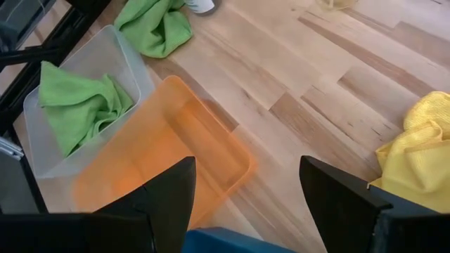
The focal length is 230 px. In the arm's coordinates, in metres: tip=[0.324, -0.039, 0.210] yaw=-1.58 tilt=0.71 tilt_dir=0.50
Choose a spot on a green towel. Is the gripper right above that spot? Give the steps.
Green towel: at (85, 102)
Where the gripper would land: (301, 178)
Offset right in the picture ~ -0.340 m
Offset up in the picture ~ 0.127 m
Picture right, in the arm's axes = (cos(yaw), sin(yaw)) = (cos(-1.58), sin(-1.58)) = (-0.009, -1.000)
Picture up, in the arm's axes = (-sin(yaw), cos(yaw)) = (1.000, -0.009)
Move = offset right * picture right + offset up * picture up = -0.340 * (-0.009, -1.000) + 0.127 * (1.000, -0.009) = (0.130, 0.339) m
Goal = tip + move = (0.324, -0.039) + (0.130, 0.339) = (0.454, 0.300) m
Distance to move = sqrt(0.130**2 + 0.339**2) = 0.363 m
Lined up (within 0.02 m)? 0.363 >= 0.02, so no
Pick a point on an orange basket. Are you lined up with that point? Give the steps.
Orange basket: at (172, 130)
Where the gripper would land: (301, 178)
Offset right in the picture ~ -0.207 m
Offset up in the picture ~ 0.082 m
Picture right, in the arm's axes = (cos(yaw), sin(yaw)) = (cos(-1.58), sin(-1.58)) = (-0.009, -1.000)
Picture up, in the arm's axes = (-sin(yaw), cos(yaw)) = (1.000, -0.009)
Move = offset right * picture right + offset up * picture up = -0.207 * (-0.009, -1.000) + 0.082 * (1.000, -0.009) = (0.084, 0.206) m
Goal = tip + move = (0.324, -0.039) + (0.084, 0.206) = (0.408, 0.167) m
Distance to move = sqrt(0.084**2 + 0.206**2) = 0.222 m
Lined up (within 0.02 m)? 0.222 >= 0.02, so no
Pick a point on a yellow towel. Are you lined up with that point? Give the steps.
Yellow towel: at (413, 157)
Where the gripper would land: (301, 178)
Offset right in the picture ~ 0.118 m
Offset up in the picture ~ 0.018 m
Picture right, in the arm's axes = (cos(yaw), sin(yaw)) = (cos(-1.58), sin(-1.58)) = (-0.009, -1.000)
Picture up, in the arm's axes = (-sin(yaw), cos(yaw)) = (1.000, -0.009)
Move = offset right * picture right + offset up * picture up = 0.118 * (-0.009, -1.000) + 0.018 * (1.000, -0.009) = (0.017, -0.118) m
Goal = tip + move = (0.324, -0.039) + (0.017, -0.118) = (0.341, -0.157) m
Distance to move = sqrt(0.017**2 + (-0.118)**2) = 0.119 m
Lined up (within 0.02 m)? 0.119 >= 0.02, so no
